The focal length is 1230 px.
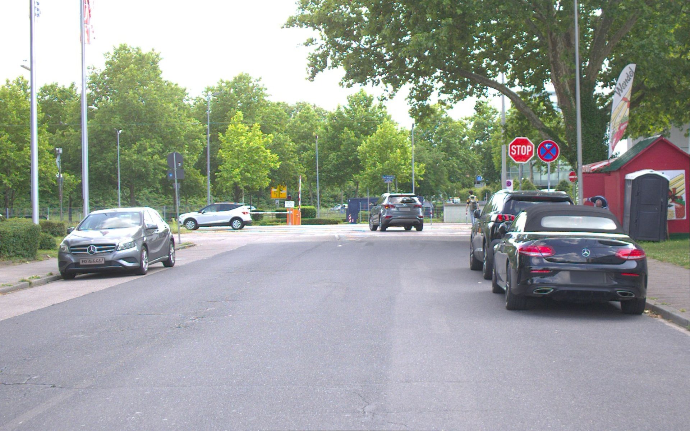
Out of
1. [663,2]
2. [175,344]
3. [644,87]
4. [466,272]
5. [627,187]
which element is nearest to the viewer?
[175,344]

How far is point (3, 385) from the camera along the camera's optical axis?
10256 mm

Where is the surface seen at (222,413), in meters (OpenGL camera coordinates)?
(-0.85, -1.41, -8.66)

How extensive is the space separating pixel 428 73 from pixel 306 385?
38.5 metres

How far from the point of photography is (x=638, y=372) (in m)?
10.9

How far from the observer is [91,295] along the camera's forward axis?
2046 centimetres

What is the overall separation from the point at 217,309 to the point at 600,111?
30158 millimetres

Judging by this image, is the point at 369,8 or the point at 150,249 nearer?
the point at 150,249

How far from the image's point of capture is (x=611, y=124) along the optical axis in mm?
44424

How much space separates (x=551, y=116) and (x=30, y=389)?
37.4m

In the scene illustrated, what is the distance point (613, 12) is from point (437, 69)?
7218mm

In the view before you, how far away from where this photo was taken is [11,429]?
27.1ft

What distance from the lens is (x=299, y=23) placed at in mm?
46904

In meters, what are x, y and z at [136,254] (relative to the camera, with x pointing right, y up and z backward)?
(-4.25, -0.88, -25.33)

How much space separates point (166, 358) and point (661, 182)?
2728 cm

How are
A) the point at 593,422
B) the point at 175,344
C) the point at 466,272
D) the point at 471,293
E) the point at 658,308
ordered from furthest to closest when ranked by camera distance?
1. the point at 466,272
2. the point at 471,293
3. the point at 658,308
4. the point at 175,344
5. the point at 593,422

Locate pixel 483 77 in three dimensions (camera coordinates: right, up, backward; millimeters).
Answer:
(5386, 5065, -46942)

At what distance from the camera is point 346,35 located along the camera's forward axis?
150ft

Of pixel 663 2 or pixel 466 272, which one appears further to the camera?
pixel 663 2

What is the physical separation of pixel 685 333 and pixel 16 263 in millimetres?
18616

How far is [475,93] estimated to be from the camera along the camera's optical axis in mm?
47982

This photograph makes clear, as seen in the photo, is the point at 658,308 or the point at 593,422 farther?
the point at 658,308

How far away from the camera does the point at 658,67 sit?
144ft
